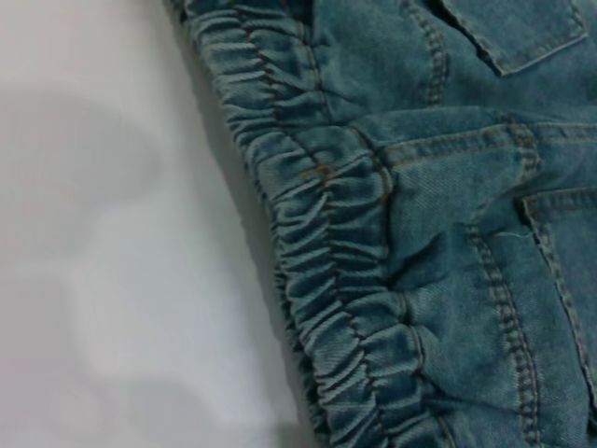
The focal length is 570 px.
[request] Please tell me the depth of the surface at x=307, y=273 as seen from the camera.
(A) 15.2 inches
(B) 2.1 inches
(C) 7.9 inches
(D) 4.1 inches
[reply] C
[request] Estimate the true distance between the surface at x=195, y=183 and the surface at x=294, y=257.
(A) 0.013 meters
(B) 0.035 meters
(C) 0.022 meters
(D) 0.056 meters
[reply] D
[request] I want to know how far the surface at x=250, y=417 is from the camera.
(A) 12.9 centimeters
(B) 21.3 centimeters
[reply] B
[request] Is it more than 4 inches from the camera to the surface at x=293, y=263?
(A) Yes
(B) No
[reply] A
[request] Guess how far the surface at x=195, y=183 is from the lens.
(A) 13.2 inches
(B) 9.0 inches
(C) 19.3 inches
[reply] B
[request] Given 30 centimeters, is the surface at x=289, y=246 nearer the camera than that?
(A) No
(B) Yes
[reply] B
